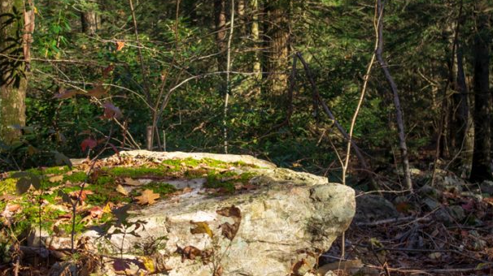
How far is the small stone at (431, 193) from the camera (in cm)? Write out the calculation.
Endpoints: (417, 190), (443, 195)
Actual span ≈ 37.6 cm
Span in pixels = √((443 − 417)² + (195 − 190)²) = 26 px
Focal length ≈ 640 px
Distance from the camera = focal length × actual span ÷ span in pixels = 640 × 37.6 ÷ 26 = 925.5 cm
